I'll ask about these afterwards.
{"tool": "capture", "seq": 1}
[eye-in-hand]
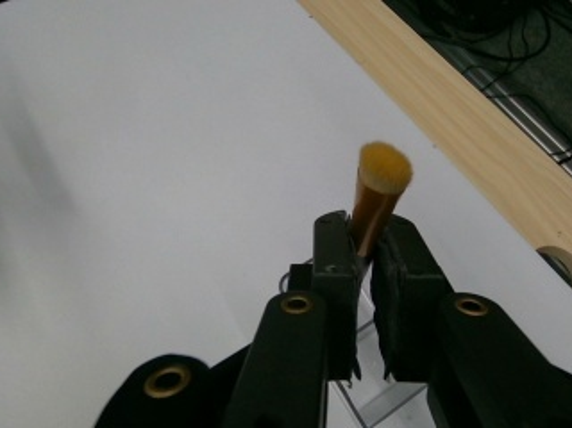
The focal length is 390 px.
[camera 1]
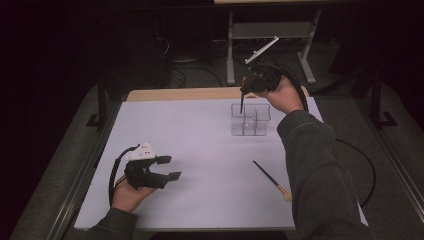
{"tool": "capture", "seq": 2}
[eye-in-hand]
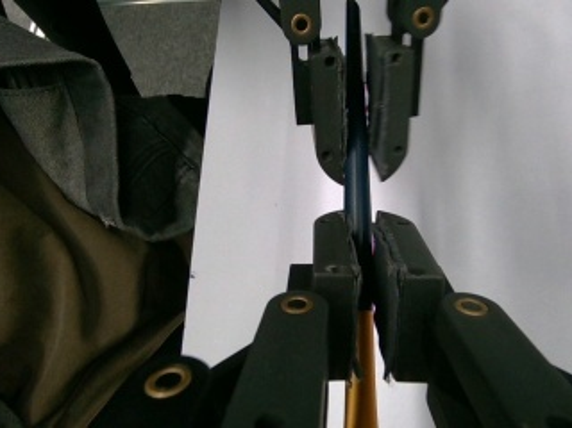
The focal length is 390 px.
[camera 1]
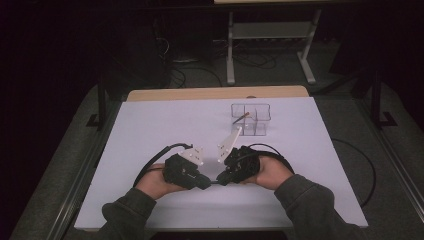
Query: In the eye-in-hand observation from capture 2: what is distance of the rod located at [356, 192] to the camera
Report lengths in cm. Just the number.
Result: 10
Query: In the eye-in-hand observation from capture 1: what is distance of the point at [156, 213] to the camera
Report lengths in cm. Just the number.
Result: 34
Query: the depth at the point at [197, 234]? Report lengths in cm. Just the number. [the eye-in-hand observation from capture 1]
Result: 33
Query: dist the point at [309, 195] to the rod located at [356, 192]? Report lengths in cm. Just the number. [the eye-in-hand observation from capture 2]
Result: 12
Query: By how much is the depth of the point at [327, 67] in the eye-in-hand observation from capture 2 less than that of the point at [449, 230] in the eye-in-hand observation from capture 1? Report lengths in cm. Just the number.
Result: 20
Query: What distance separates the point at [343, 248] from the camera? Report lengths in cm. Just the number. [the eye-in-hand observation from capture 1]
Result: 9
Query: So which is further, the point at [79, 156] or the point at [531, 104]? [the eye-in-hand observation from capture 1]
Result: point at [531, 104]
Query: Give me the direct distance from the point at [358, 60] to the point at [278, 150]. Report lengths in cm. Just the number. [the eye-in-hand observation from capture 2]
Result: 10
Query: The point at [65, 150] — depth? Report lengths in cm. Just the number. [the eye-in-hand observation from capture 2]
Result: 29
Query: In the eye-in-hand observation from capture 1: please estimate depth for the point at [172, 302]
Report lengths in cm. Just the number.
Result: 31
